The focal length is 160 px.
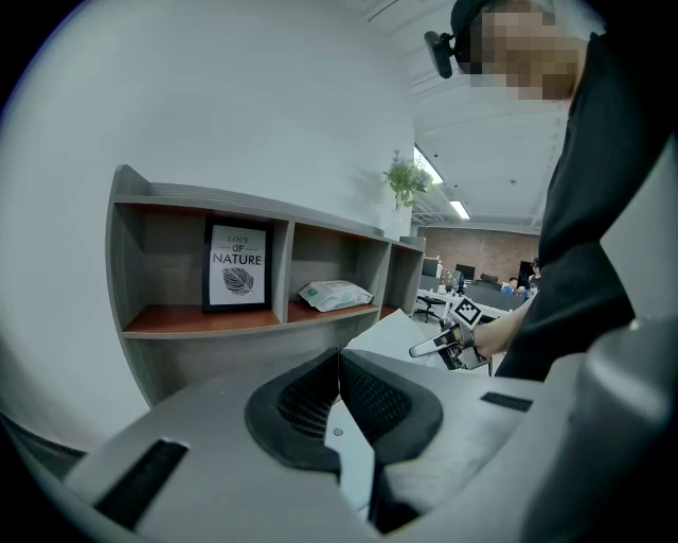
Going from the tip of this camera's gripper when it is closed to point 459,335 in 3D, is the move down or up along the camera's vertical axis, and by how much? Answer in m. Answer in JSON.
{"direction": "down", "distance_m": 0.090}

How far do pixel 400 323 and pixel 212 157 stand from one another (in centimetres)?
61.4

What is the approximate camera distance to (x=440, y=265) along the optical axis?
8.398 feet

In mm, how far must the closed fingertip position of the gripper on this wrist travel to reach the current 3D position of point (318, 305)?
295

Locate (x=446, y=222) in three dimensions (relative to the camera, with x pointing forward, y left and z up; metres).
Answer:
(4.128, -3.190, 1.443)

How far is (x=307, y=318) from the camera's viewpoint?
359 mm

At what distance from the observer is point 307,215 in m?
0.431

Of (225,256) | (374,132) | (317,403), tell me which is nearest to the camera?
(317,403)

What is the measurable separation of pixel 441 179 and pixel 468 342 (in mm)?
2509

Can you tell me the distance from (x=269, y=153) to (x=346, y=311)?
0.471 meters

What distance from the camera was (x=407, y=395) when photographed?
0.180ft

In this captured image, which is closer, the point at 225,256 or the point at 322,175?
the point at 225,256

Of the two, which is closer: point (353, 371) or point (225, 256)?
point (353, 371)

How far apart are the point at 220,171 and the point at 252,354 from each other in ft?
1.613

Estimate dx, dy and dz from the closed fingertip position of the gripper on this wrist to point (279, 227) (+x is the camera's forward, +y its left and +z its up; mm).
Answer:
(225, 140, 149)

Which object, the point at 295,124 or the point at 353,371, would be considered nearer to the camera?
the point at 353,371

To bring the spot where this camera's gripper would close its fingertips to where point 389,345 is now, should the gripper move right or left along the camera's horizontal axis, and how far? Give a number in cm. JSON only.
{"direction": "right", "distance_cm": 11.3}

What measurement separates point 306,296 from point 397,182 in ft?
1.607

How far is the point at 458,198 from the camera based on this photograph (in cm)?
315.2

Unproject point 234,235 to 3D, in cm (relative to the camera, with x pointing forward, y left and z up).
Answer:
(32.5, 23.9, 8.0)

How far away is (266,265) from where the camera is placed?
0.370 m

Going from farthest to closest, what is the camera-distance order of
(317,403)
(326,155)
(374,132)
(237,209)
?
(374,132)
(326,155)
(237,209)
(317,403)

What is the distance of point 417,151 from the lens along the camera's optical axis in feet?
4.819

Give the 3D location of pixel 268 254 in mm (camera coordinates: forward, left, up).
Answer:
(375, 174, 41)

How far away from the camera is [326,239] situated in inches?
19.38

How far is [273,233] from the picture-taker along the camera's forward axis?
37.4cm

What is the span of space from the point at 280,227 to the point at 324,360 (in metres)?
0.302
